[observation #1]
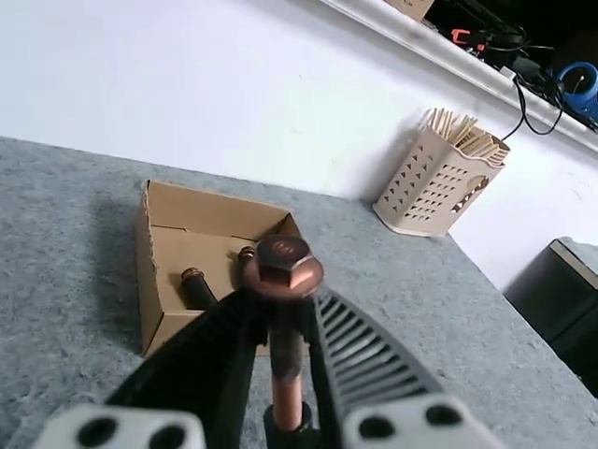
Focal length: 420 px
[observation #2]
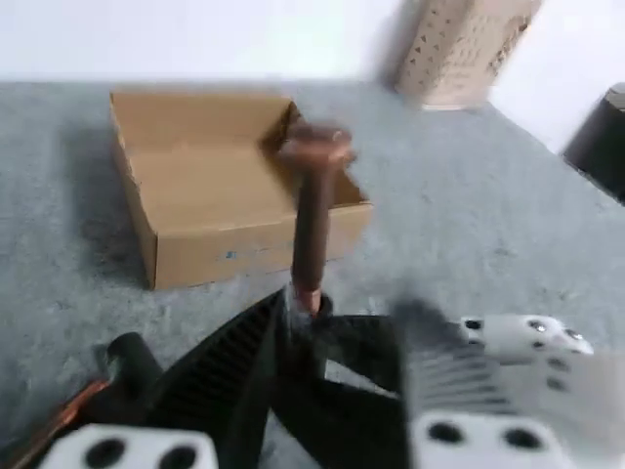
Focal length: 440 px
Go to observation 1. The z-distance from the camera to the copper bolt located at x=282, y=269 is 116 mm.
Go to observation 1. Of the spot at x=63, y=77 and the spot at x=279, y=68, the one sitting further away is the spot at x=279, y=68.
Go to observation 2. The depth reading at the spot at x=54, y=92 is 397 mm.
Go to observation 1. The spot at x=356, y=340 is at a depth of 101 mm.
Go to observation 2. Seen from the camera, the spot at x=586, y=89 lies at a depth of 981 mm.
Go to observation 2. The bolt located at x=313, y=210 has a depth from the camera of 114 mm.
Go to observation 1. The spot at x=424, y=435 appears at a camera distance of 72 mm.
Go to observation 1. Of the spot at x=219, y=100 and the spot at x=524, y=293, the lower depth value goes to the spot at x=219, y=100.
